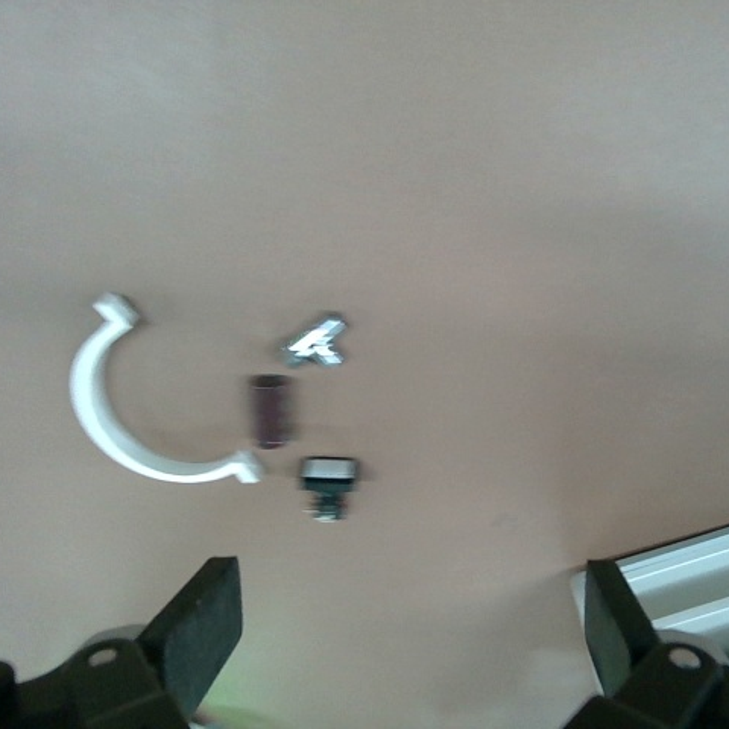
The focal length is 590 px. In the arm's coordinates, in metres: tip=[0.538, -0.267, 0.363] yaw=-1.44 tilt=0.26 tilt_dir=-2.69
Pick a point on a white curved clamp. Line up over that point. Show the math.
White curved clamp: pixel (88, 394)
Going straight down, the gripper lands at: (400, 303)
Offset right in the picture ~ -0.267 m
Offset up in the picture ~ -0.062 m
Picture right, in the arm's axes = (cos(yaw), sin(yaw)) = (cos(-1.44), sin(-1.44)) = (0.130, -0.991)
Picture up, in the arm's axes = (-sin(yaw), cos(yaw)) = (0.991, 0.130)
Move = offset right * picture right + offset up * picture up = -0.267 * (0.130, -0.991) + (-0.062) * (0.991, 0.130) = (-0.096, 0.257) m
New position = tip + move = (0.538, -0.267) + (-0.096, 0.257) = (0.442, -0.010) m
Distance to move = sqrt((-0.096)**2 + 0.257**2) = 0.274 m
Lined up to begin with (within 0.02 m)? 0.274 >= 0.02, so no
